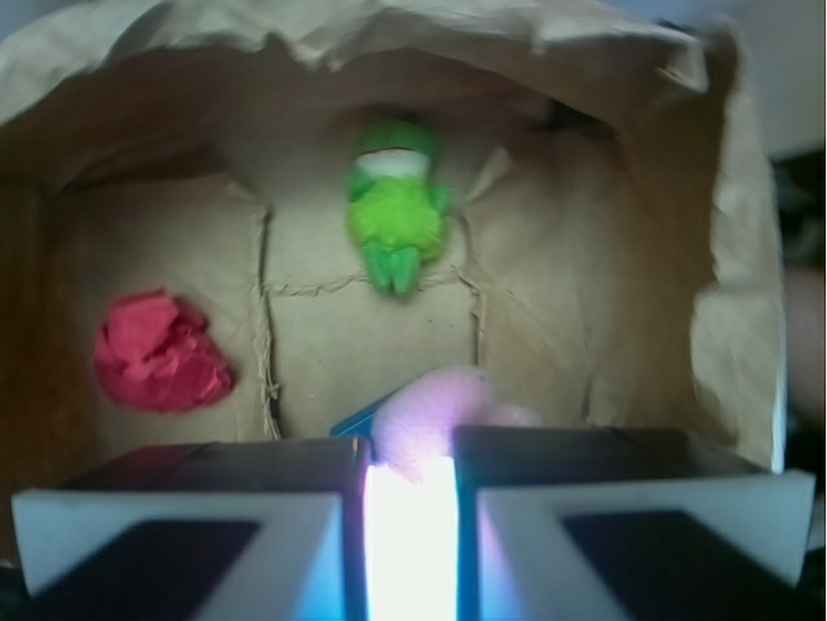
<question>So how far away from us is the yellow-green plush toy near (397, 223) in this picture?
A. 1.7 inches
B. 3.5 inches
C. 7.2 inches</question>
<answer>C</answer>
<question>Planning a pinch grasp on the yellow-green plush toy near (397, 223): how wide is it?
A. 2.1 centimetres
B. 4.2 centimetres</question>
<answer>B</answer>
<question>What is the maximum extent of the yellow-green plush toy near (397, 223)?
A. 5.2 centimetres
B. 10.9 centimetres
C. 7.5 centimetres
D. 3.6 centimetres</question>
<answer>C</answer>
